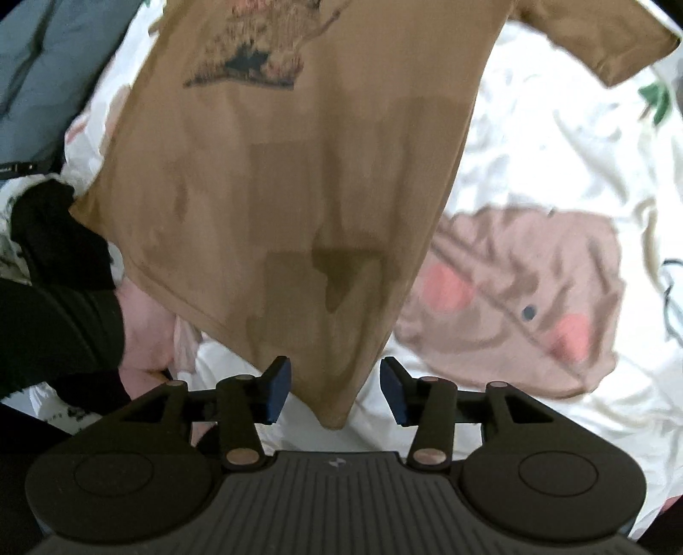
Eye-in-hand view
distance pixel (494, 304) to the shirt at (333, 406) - 153 mm
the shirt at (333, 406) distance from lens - 256 mm
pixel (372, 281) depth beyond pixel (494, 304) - 32 mm
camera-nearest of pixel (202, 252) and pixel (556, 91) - pixel (556, 91)
